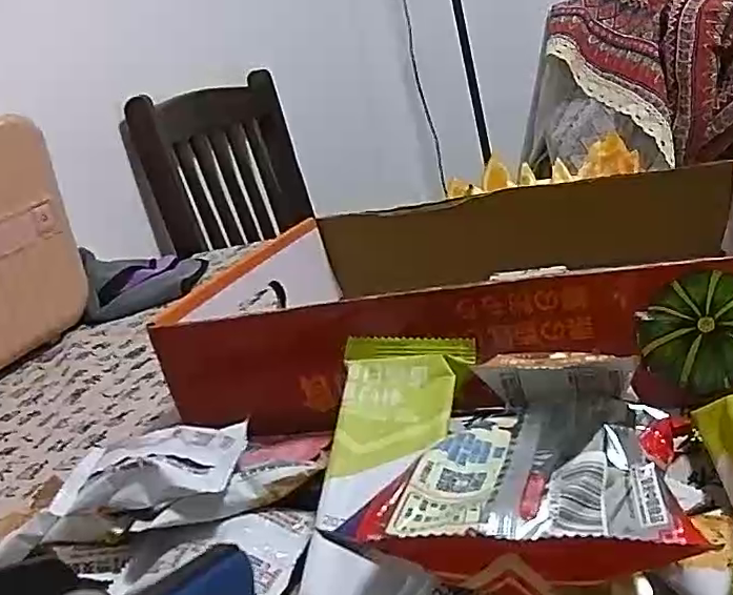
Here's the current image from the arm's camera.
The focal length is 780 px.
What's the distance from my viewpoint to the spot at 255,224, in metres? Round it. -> 1.4
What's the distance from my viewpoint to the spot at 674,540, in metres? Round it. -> 0.2
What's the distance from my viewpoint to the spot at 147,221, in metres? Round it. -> 1.2
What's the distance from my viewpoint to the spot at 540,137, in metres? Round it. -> 1.4
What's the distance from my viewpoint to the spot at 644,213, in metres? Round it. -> 0.5
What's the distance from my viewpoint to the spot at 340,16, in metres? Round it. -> 1.8
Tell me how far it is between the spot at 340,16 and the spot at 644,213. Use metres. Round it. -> 1.5
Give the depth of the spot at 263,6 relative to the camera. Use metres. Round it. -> 1.5
